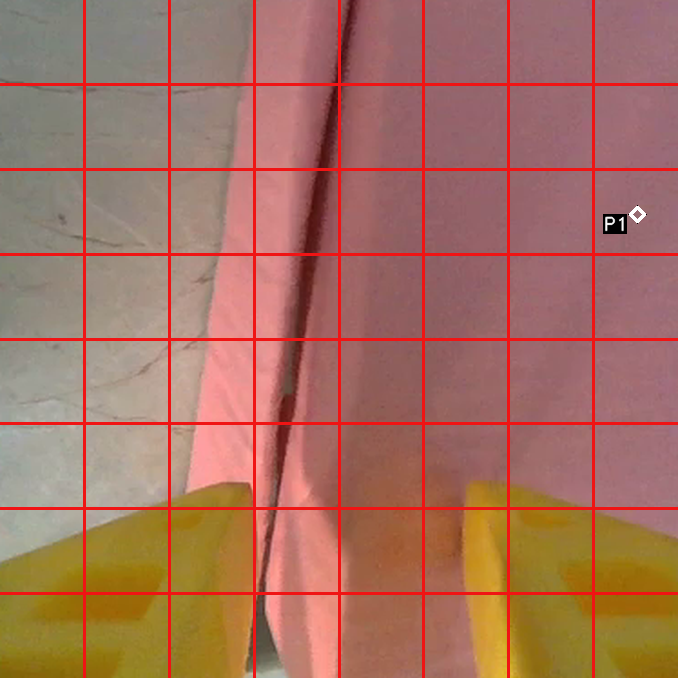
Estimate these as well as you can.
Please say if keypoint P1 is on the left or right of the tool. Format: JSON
{"answer": "right"}
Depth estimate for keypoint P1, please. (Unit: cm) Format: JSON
{"answer_cm": 14.4}
